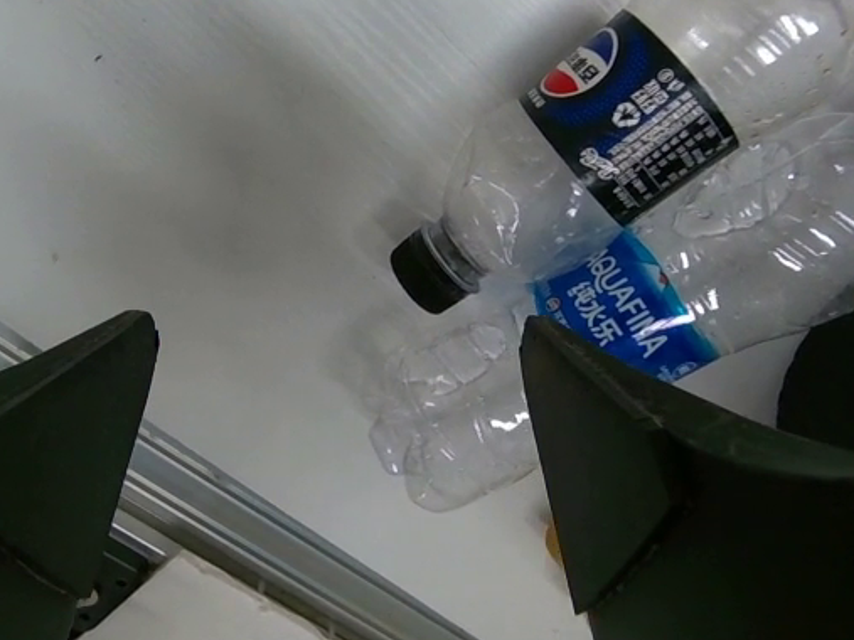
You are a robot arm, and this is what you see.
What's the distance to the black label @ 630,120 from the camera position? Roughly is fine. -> 19 centimeters
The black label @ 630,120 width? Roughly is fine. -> 4 centimeters
